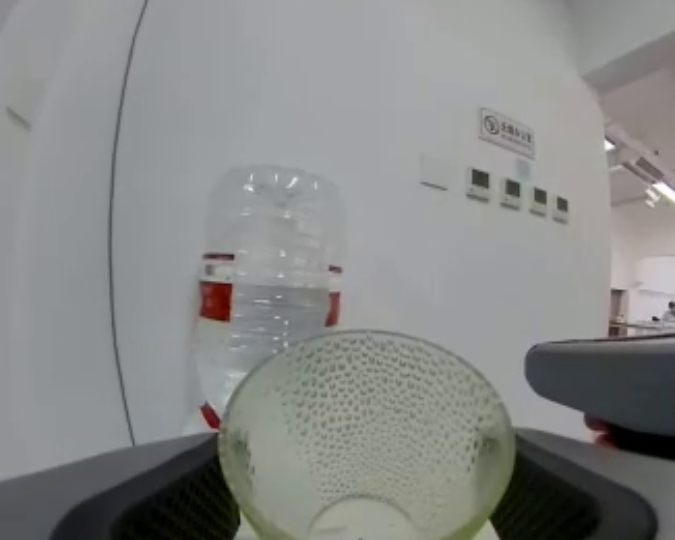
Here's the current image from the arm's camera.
> The spot at pixel (235, 272) — depth?
The spot at pixel (235, 272) sits about 46.1cm away.
> Could you estimate how far the cup at (365, 456) is from the camera?
Around 10.8cm.
> How distant is the spot at pixel (245, 238) from the cup at (365, 456)?
Close to 40.9cm.
